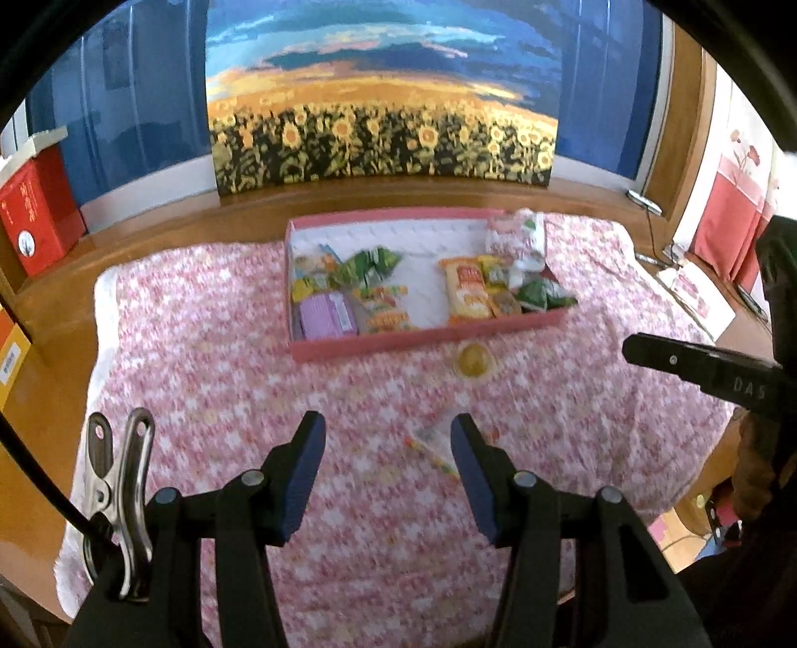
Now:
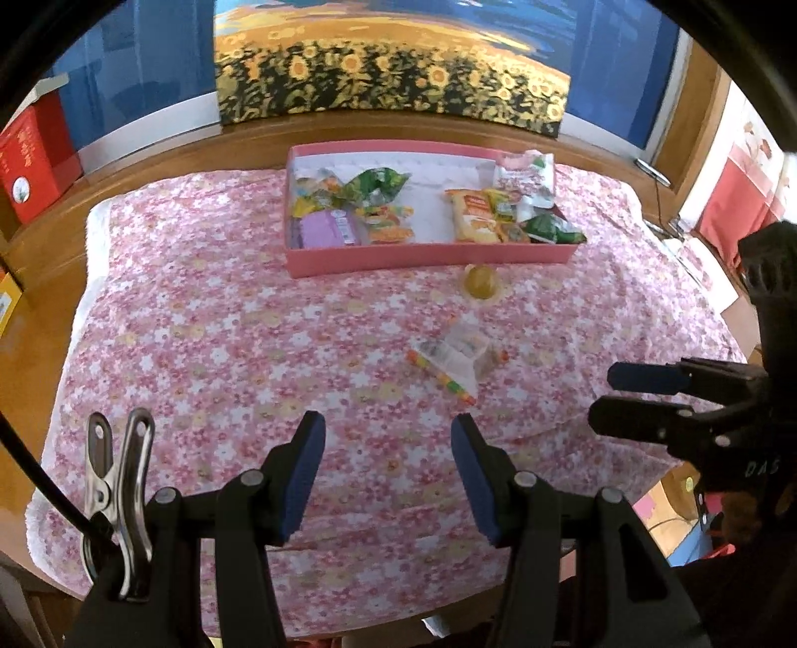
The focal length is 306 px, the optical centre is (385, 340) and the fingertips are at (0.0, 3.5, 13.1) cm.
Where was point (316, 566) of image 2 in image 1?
[329, 622]
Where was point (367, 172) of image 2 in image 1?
[362, 252]
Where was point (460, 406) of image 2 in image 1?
[452, 485]
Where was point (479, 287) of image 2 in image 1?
[472, 366]
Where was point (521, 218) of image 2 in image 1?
[513, 283]
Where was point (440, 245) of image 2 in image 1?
[434, 329]
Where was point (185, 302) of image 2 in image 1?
[196, 386]
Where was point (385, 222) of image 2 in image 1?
[381, 305]
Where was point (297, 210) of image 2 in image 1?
[297, 293]
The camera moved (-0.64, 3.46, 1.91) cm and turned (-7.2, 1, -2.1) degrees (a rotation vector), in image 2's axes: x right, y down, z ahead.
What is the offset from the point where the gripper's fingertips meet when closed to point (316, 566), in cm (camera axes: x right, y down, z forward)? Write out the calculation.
In image 1: (329, 622)
Lens distortion: too large to triangulate
Depth ≈ 11.4 cm
Right of the camera ≈ -3.3 cm
Down from the camera ≈ 10.8 cm
Offset = (right, down, depth) - fingertips = (-3.3, 10.8, 11.4) - (0.0, 3.5, 13.1) = (-3.3, 7.3, -1.7) cm
Is that point where the fingertips would close? no
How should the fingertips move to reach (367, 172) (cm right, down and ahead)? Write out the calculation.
In image 1: (362, 252)
Lens distortion: too large to triangulate
Depth ≈ 24.2 cm
Right of the camera ≈ -1.6 cm
Down from the camera ≈ -14.9 cm
Offset = (right, down, depth) - fingertips = (-1.6, -14.9, 24.2) - (0.0, 3.5, 13.1) = (-1.6, -18.4, 11.1) cm
Is that point where the fingertips would close? no
